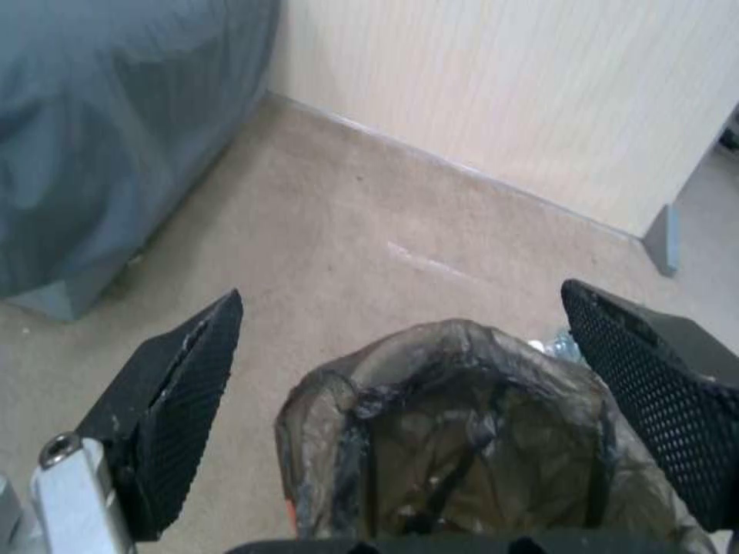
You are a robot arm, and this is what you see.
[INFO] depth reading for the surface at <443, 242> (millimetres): 866
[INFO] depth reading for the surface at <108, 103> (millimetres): 381
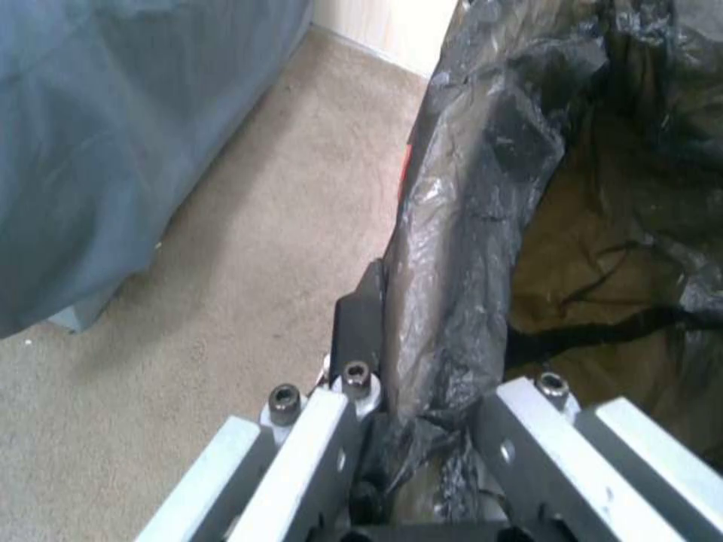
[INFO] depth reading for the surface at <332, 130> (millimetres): 704
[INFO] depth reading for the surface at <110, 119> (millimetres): 263
